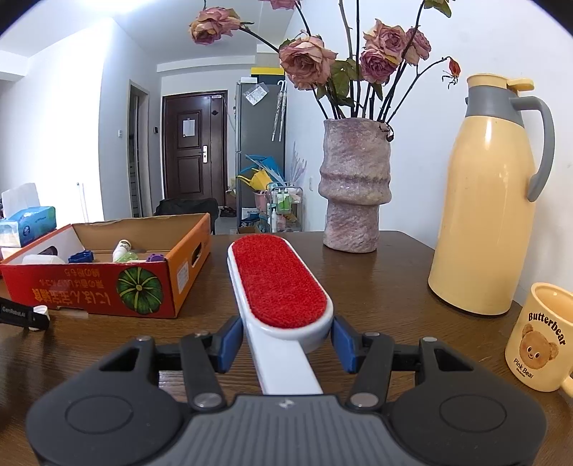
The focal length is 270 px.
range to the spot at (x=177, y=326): 26.3cm.
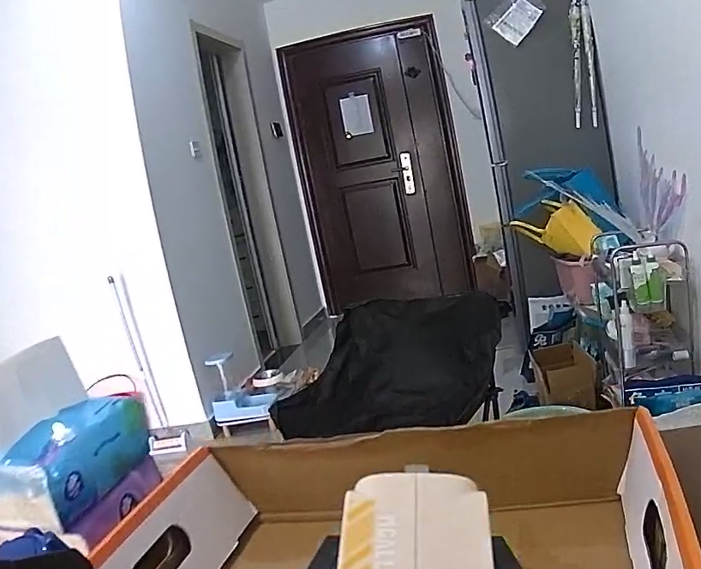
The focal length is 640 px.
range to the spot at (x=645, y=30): 181.8cm.
